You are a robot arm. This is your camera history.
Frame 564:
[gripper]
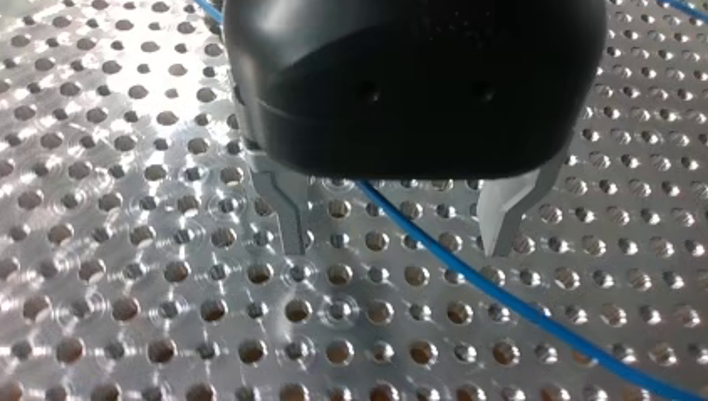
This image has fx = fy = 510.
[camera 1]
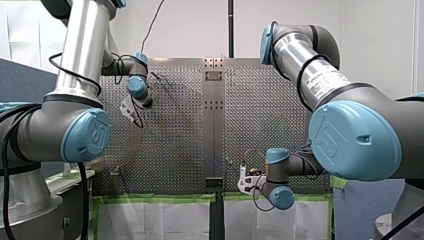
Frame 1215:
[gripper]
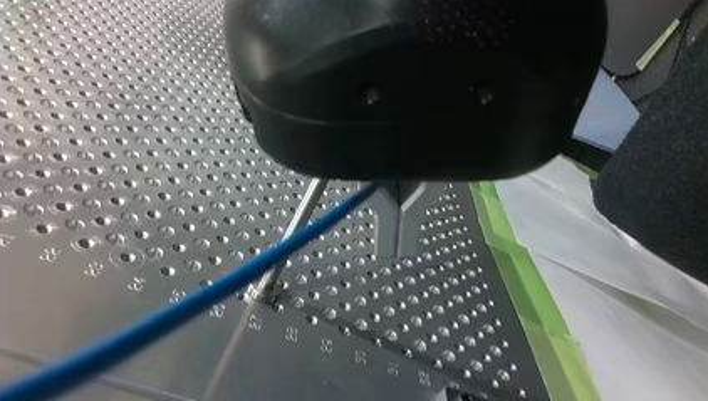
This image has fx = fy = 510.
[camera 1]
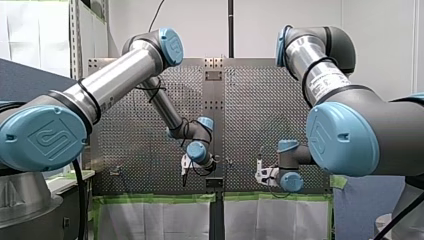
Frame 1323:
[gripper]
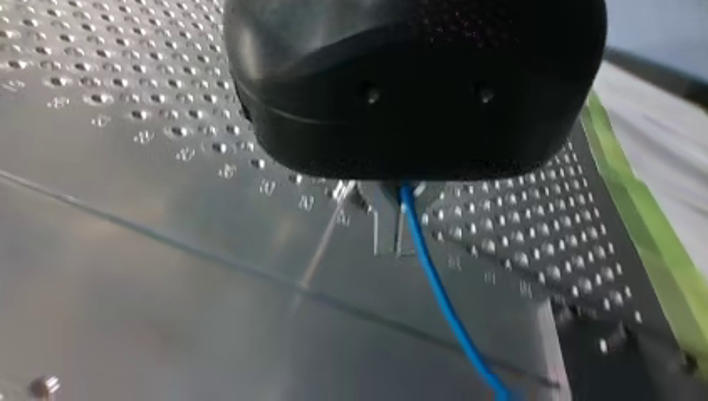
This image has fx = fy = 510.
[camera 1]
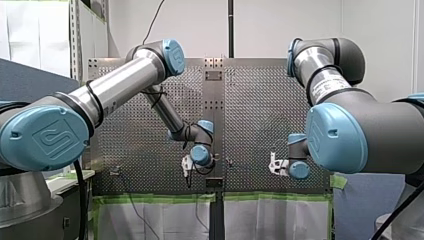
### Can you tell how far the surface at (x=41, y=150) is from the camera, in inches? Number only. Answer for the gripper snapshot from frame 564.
8.0

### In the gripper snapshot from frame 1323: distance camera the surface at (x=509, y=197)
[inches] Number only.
13.0

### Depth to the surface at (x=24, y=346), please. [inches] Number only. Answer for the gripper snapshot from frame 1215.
7.7

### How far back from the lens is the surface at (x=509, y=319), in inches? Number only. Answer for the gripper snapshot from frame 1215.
14.7

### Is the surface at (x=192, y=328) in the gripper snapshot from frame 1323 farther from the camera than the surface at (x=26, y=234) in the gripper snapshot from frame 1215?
no

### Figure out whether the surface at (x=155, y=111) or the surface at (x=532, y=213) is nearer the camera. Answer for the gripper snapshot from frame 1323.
surface at (x=155, y=111)

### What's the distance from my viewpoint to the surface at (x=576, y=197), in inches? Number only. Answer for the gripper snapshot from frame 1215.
31.3

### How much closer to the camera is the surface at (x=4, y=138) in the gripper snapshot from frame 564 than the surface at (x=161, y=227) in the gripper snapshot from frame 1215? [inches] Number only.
3.2

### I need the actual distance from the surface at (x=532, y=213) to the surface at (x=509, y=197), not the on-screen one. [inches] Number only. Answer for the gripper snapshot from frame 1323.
0.7

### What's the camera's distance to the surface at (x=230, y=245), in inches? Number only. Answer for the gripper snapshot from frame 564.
7.4

